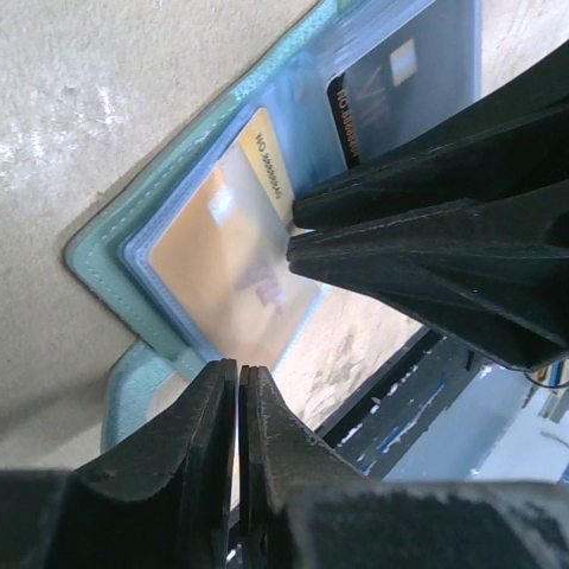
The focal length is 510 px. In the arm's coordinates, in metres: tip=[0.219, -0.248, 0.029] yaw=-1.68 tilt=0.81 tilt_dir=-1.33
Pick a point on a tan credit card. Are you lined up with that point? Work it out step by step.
Tan credit card: pixel (217, 255)
Where the gripper would land if lowered vertically: (210, 350)
Gap right in the image ≈ 0.005 m
Gap up in the image ≈ 0.032 m
Image right, in the arm's axes = (cos(yaw), sin(yaw)) = (cos(-1.68), sin(-1.68)) = (-0.109, -0.994)
Image up, in the arm's axes = (-sin(yaw), cos(yaw)) = (0.994, -0.109)
Move = gap right × image right + gap up × image up = 0.005 × (-0.109, -0.994) + 0.032 × (0.994, -0.109) = (0.031, -0.008) m
Goal = tip + move = (0.219, -0.248) + (0.031, -0.008) = (0.250, -0.256) m
Distance to move = √(0.031² + (-0.008)²) = 0.032 m
Lined up (within 0.02 m)? 0.032 ≥ 0.02, so no
